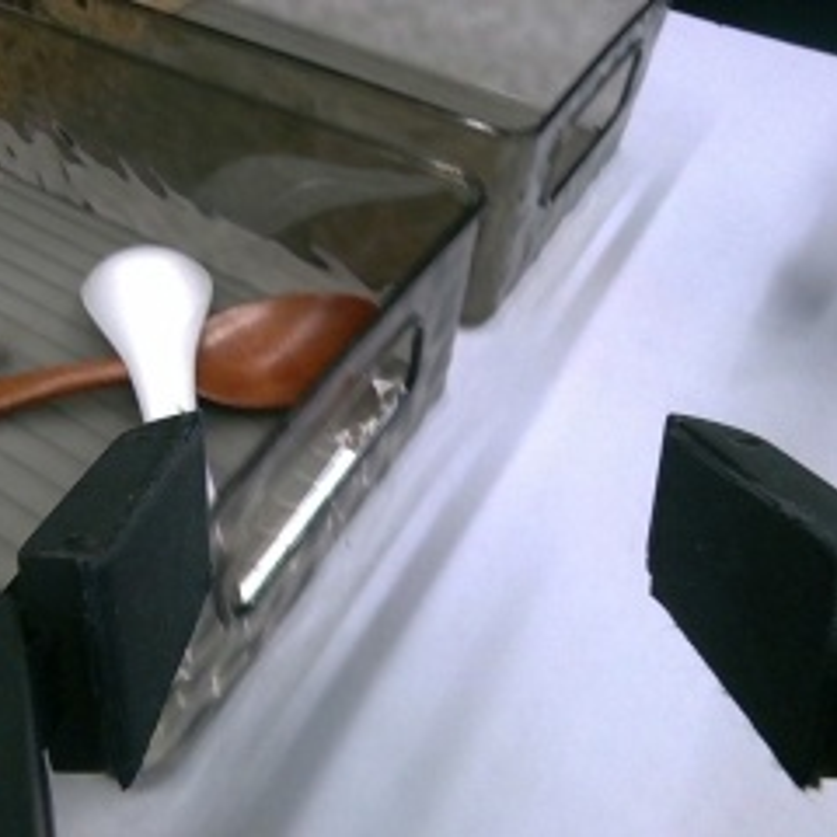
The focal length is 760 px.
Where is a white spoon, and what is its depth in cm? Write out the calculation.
Location: (155, 315)
Edge pixels: (119, 350), (212, 301)
Apparent size = sqrt((212 - 119)**2 + (350 - 301)**2) = 105 px
Real size ~ 3.3 cm
Distance = focal length * real size / apparent size = 760 * 3.3 / 105 = 23.9 cm
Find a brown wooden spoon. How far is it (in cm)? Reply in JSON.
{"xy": [270, 350], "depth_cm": 23.1}
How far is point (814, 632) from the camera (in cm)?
7.0
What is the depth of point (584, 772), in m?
0.180
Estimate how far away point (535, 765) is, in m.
0.180
